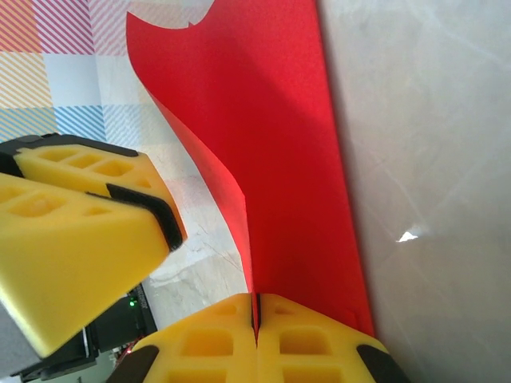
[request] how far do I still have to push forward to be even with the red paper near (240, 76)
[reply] 29 mm.
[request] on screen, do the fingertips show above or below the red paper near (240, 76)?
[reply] Below.
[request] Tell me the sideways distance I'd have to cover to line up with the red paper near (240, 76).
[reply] Left 5 mm.
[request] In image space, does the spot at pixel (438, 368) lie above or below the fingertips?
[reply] Below.
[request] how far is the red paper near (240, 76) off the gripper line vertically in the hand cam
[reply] Up 63 mm.
